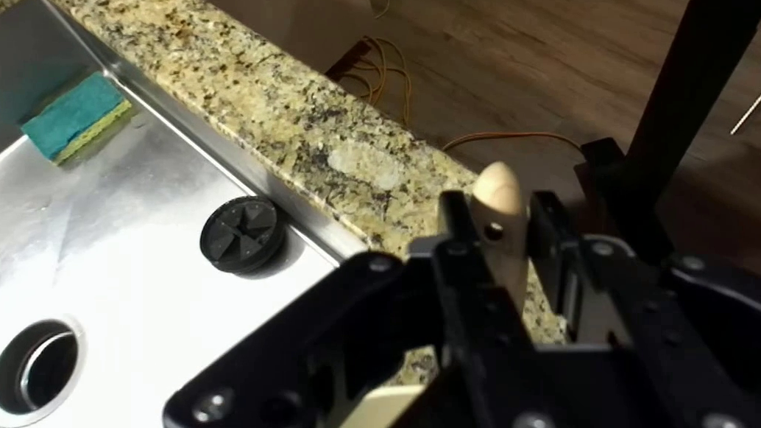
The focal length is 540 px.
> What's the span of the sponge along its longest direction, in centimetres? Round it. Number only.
11
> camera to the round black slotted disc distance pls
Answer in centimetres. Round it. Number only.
55
